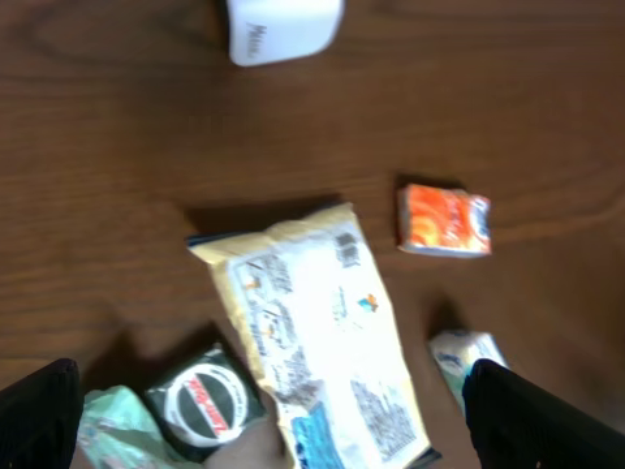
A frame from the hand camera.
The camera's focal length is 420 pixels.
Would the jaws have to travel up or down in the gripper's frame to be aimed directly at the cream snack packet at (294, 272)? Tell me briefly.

Move the gripper down.

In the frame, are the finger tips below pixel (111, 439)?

No.

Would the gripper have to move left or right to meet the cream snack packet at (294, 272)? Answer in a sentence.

To grasp the cream snack packet at (294, 272), the jaws have to slide right.

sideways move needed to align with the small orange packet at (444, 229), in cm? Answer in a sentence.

Lining my fingers up with the small orange packet at (444, 229) takes a sideways move of 14 centimeters to the right.

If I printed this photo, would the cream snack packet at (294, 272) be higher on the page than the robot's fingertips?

Yes.

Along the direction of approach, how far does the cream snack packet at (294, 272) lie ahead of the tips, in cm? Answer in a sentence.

For the fingertips to be even with the cream snack packet at (294, 272), the arm must advance 17 centimeters.

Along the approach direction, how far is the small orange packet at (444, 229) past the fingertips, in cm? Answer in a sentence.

Counting only the direction the gripper points, the small orange packet at (444, 229) is ahead of the jaw tips by 23 centimeters.

